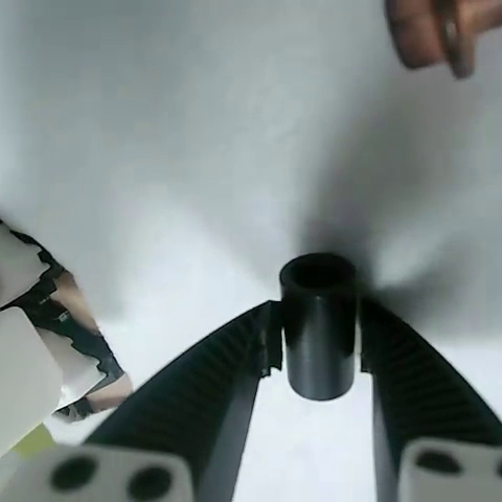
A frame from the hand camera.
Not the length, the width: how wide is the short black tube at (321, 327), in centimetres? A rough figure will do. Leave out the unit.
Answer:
2
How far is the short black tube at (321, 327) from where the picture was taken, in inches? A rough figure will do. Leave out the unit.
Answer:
5
